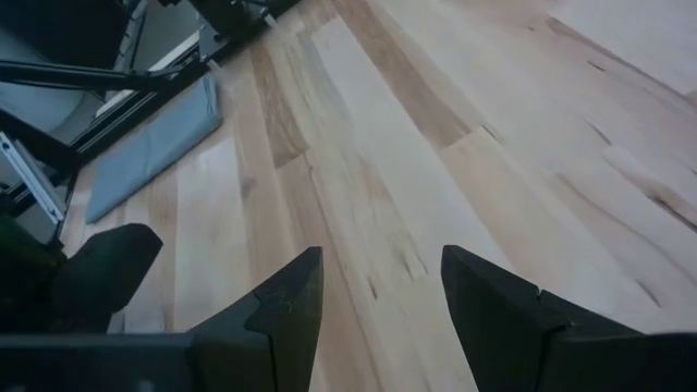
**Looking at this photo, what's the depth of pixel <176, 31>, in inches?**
125.9 in

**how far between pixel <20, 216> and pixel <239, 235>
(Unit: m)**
0.555 m

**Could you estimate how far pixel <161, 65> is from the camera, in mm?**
610 mm

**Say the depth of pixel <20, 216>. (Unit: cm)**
61.0 cm

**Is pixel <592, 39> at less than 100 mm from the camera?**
nope

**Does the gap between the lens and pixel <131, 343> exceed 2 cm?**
yep

